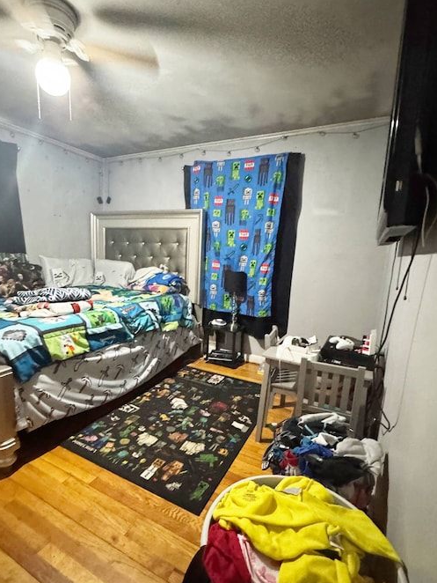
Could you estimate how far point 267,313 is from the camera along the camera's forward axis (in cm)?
312

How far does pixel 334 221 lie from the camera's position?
2861 mm

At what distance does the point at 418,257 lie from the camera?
114cm

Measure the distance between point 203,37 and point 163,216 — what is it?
1.95 metres

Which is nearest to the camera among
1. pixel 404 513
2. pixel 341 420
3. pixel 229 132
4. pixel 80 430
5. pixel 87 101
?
pixel 404 513

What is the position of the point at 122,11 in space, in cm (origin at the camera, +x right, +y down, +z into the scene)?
(-48, -138, 151)

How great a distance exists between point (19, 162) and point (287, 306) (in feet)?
10.4

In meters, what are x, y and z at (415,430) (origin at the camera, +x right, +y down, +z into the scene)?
(0.52, 0.37, 0.79)

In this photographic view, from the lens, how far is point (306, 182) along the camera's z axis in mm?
2945

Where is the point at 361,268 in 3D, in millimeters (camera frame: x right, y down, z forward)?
(1301, -206, 2778)

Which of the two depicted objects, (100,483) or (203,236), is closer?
(100,483)

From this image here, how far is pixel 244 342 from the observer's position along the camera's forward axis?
3.37 metres

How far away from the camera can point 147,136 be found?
124 inches

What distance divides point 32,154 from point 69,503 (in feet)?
11.0

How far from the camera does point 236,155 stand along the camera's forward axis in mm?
3203

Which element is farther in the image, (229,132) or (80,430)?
(229,132)

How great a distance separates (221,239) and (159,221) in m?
0.80

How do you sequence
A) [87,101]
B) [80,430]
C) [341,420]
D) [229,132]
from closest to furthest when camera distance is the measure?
[341,420]
[80,430]
[87,101]
[229,132]

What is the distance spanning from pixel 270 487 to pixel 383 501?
0.48 metres

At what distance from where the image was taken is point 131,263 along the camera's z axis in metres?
3.60

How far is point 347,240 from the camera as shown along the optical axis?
2.82 meters

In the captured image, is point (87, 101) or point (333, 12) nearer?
point (333, 12)

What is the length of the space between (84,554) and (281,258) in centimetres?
268
